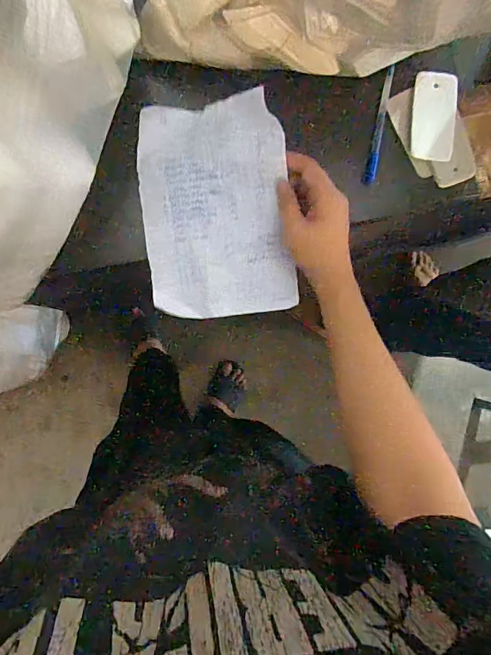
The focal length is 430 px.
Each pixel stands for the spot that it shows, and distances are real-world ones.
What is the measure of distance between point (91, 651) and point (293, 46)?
52.5 centimetres

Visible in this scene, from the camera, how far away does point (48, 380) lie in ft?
4.24

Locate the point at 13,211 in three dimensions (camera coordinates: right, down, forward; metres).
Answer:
(-0.174, -0.087, 0.320)

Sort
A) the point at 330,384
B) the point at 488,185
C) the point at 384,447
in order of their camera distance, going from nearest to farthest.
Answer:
the point at 384,447, the point at 330,384, the point at 488,185

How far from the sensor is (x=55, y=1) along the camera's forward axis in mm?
300

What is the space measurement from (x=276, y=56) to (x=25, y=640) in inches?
20.59

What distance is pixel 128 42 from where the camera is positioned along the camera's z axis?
15.17 inches

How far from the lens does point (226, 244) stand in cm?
47.2

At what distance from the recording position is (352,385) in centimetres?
41.7

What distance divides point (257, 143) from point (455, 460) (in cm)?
149.8

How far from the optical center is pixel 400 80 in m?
0.50

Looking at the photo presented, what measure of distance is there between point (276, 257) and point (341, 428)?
0.20 m

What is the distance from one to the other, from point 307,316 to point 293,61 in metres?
0.27

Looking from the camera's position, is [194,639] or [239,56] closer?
[194,639]

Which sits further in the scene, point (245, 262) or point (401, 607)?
point (245, 262)

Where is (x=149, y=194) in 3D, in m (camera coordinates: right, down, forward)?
(-0.107, -0.149, 0.477)

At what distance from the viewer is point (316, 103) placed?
493 millimetres

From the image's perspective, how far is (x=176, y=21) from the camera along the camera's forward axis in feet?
1.40

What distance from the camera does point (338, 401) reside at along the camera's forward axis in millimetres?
419

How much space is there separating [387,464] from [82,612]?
25.5 centimetres

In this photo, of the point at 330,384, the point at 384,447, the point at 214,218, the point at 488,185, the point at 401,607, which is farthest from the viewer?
the point at 488,185

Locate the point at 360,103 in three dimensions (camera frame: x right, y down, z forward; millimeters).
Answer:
(134, -262, 498)

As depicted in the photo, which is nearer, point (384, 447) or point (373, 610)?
point (373, 610)
